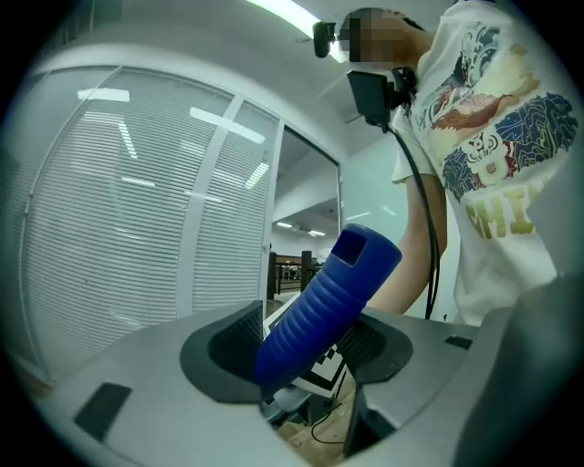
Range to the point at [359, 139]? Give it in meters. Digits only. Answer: 2.053
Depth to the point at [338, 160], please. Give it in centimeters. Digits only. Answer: 172.6
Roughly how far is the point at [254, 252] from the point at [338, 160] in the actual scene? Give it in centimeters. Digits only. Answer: 165.4
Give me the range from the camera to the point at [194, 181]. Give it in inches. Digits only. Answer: 26.8
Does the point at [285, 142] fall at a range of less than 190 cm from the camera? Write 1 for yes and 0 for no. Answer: 0
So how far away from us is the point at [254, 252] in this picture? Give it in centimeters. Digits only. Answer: 87.6
